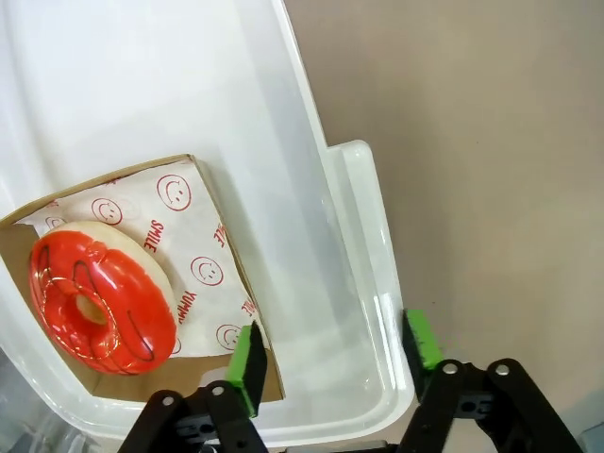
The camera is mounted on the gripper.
How far is the surface at [181, 245] located from the red-glazed donut at pixel [101, 296]?
5.1 cm
In terms of distance to the camera, which is greater: the red-glazed donut at pixel [101, 296] or the surface at [449, 47]?
The red-glazed donut at pixel [101, 296]
closest to cam between the surface at [470, 411] and the surface at [56, 232]?
The surface at [470, 411]
Tell me how far into the scene the surface at [245, 77] sits, measured from the camera.
14.4 cm
Does the surface at [181, 245] fall at a range of less than 10 cm from the camera? True or false?
False
